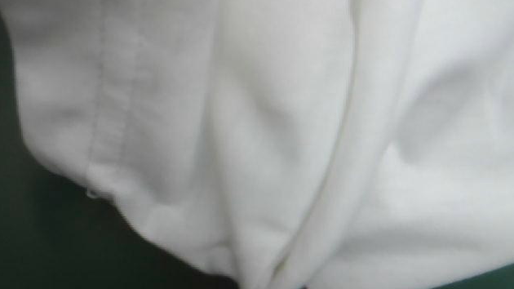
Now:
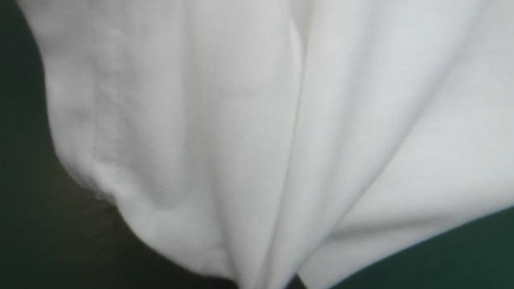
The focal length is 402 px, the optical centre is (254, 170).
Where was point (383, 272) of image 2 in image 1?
out of view
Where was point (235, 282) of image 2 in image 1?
on the gripper
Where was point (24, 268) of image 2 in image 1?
out of view
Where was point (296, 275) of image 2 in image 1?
on the gripper
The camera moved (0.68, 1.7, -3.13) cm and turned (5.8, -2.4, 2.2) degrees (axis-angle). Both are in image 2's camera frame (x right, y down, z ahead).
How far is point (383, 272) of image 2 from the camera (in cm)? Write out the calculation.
Same point in image 1: out of view, so can't triangulate
Estimated depth ~ 15.6 cm
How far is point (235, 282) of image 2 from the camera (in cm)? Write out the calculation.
Same point in image 1: it moves with the camera, so can't triangulate
Estimated depth ~ 9.4 cm
